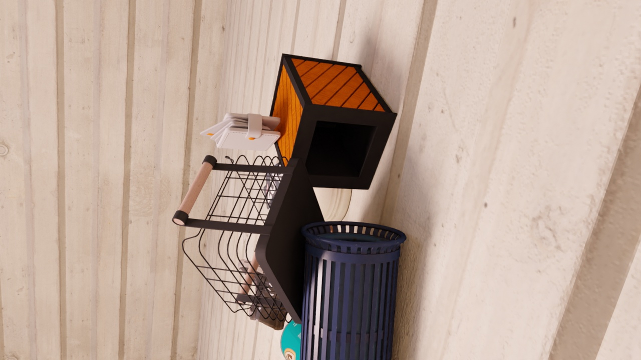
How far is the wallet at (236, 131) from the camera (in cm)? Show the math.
Edge pixels: (201, 132), (280, 136)
Real size ≈ 12.8 cm
Size in the image = √((280 - 201)² + (136 - 132)²) = 79 px
Focal length ≈ 460 px
Distance = focal length × real size / size in the image = 460 × 12.8 / 79 = 74.5 cm
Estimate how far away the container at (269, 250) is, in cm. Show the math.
Edge pixels: (263, 157), (263, 319)
Real size ≈ 23.5 cm
Size in the image = 319 - 157 = 162 px
Distance = focal length × real size / size in the image = 460 × 23.5 / 162 = 66.7 cm
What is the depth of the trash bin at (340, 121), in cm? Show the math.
Edge pixels: (333, 60), (333, 188)
Real size ≈ 20.7 cm
Size in the image = 188 - 60 = 128 px
Distance = focal length × real size / size in the image = 460 × 20.7 / 128 = 74.4 cm
